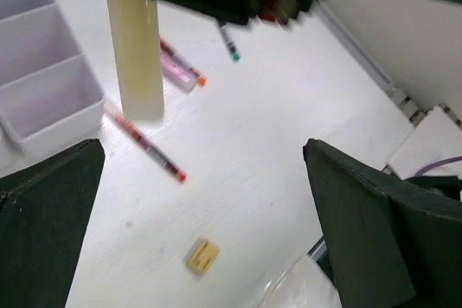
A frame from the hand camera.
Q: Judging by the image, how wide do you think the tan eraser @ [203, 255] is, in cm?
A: 2.4 centimeters
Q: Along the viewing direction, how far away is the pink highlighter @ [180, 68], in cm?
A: 47.6 centimeters
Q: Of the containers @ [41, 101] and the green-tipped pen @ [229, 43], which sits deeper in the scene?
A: The green-tipped pen
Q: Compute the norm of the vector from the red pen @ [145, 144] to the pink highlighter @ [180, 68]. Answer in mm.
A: 123 millimeters
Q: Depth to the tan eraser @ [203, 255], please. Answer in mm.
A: 372 millimeters
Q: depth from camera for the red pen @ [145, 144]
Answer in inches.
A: 16.3 inches
